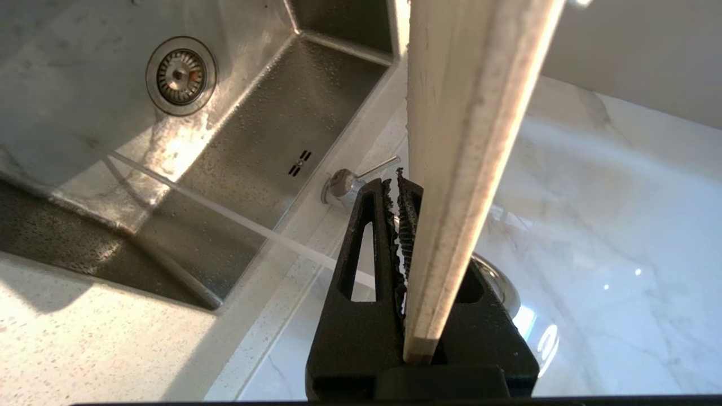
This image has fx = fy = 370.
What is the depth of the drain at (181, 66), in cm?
52.5
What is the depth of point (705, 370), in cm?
47.2
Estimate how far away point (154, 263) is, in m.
0.518
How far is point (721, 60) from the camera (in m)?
0.531
